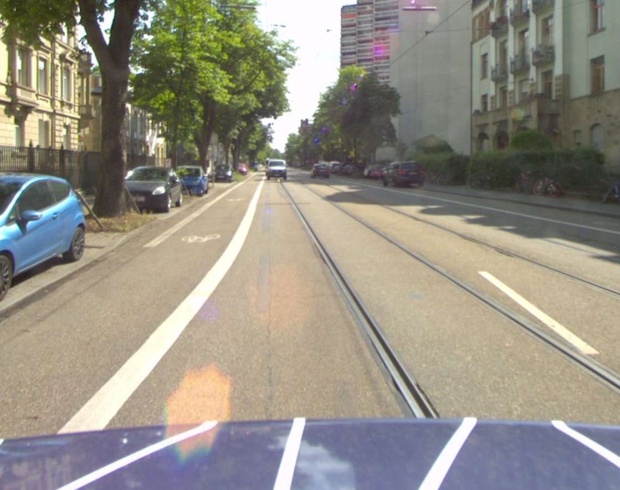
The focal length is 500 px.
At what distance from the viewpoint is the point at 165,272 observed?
8024mm

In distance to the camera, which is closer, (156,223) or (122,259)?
(122,259)

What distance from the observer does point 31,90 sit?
2726 centimetres

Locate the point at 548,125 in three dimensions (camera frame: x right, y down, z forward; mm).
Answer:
(14309, -7193, 29786)

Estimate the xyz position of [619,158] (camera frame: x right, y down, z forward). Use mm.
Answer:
(16012, -4531, 26075)

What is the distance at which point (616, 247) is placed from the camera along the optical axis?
10.2 meters

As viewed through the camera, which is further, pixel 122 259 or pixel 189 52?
pixel 189 52

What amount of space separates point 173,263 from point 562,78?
2878 cm

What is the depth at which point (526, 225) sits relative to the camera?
1357 cm

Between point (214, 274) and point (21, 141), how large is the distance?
2583cm

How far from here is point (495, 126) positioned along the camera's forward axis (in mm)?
35361

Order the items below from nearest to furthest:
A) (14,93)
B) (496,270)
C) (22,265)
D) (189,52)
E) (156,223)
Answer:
(22,265) < (496,270) < (156,223) < (189,52) < (14,93)

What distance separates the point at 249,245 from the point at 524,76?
31.0 meters

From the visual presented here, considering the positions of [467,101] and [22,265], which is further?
[467,101]

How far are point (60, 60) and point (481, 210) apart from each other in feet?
93.6

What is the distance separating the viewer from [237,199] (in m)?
22.8

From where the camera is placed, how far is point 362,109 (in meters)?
57.0

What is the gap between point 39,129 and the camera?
2929 cm

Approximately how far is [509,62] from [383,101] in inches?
958

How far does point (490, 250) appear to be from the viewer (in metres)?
9.58

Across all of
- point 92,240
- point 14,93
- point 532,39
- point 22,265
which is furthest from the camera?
point 532,39

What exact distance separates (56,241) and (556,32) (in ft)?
105

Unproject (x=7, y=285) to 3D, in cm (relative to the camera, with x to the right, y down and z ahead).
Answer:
(-368, 47, 620)
